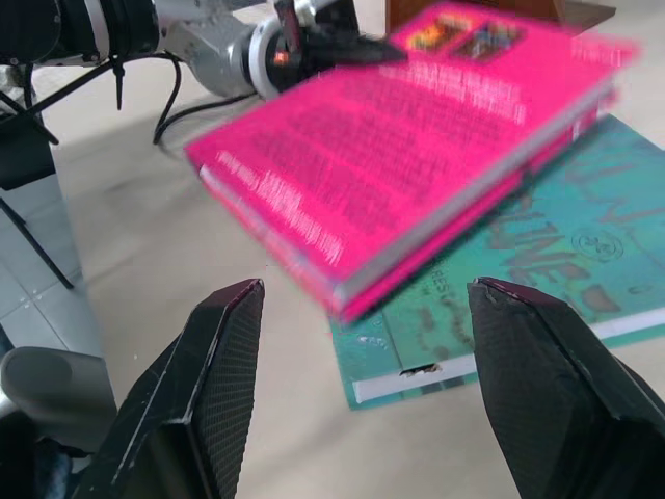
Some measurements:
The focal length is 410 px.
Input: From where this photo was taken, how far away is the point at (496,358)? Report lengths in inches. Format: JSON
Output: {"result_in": 3.3}
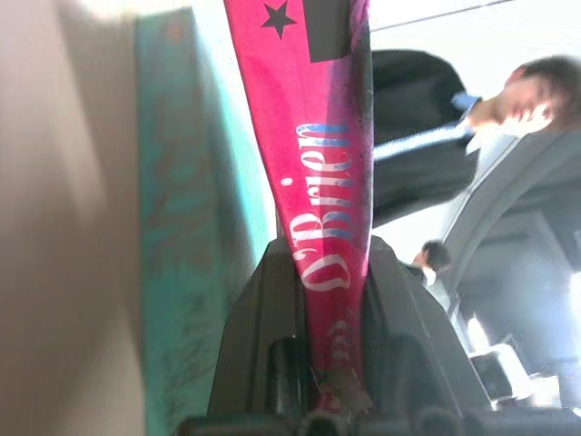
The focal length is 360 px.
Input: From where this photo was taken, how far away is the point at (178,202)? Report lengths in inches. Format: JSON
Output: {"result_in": 4.7}
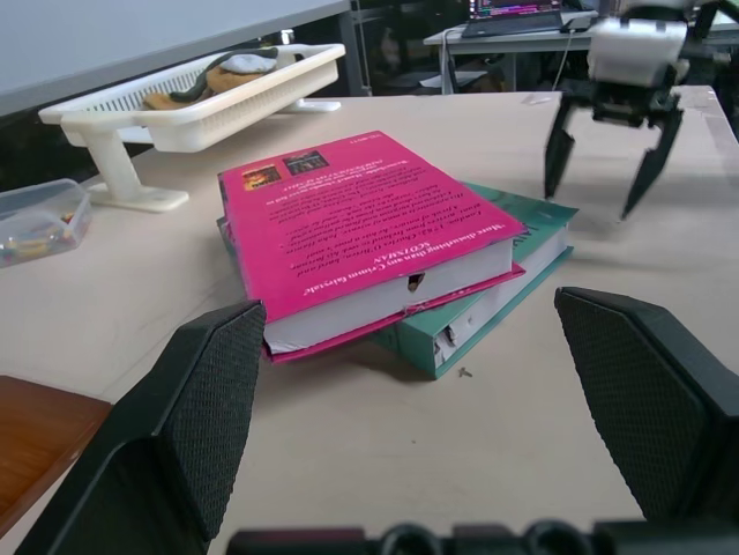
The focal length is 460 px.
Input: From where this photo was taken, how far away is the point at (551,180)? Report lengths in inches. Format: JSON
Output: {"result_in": 13.6}
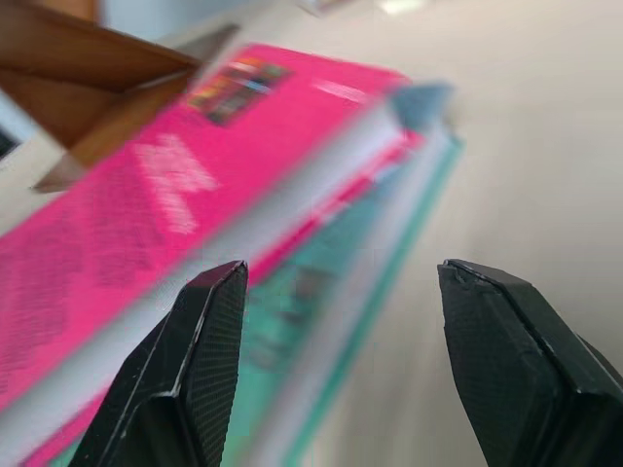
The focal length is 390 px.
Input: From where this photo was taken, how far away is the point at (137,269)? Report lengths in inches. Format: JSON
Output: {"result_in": 6.0}
